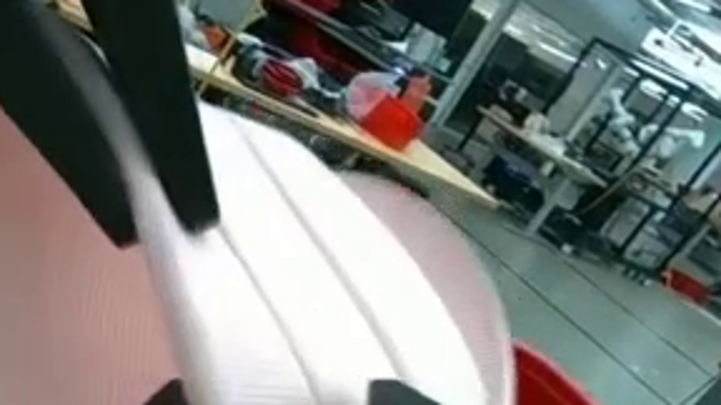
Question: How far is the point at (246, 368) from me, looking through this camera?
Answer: Somewhere near 9.8 cm.

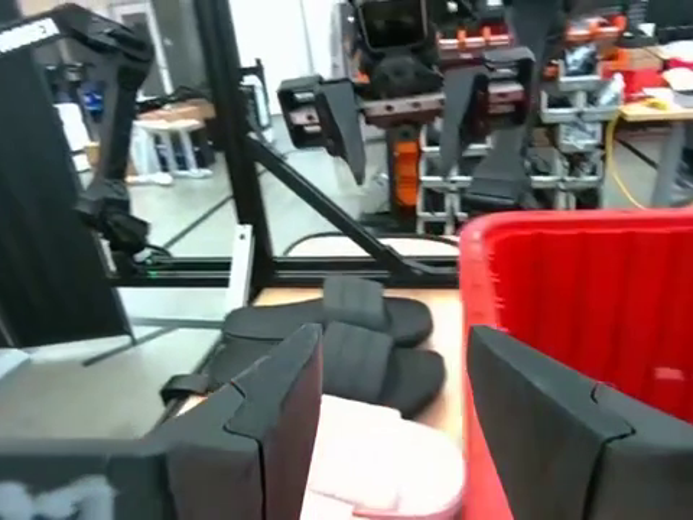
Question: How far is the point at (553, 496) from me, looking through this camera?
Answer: Somewhere near 7.0 cm.

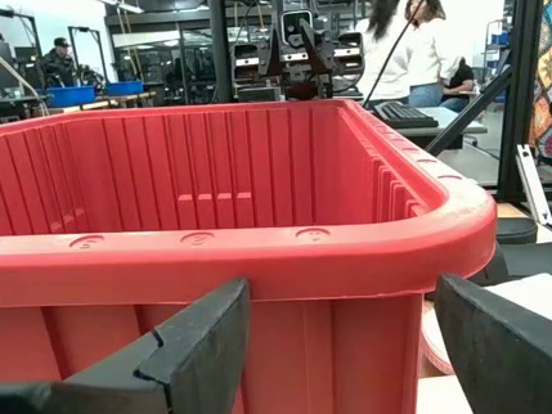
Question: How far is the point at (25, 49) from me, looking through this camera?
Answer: Somewhere near 456.1 cm.

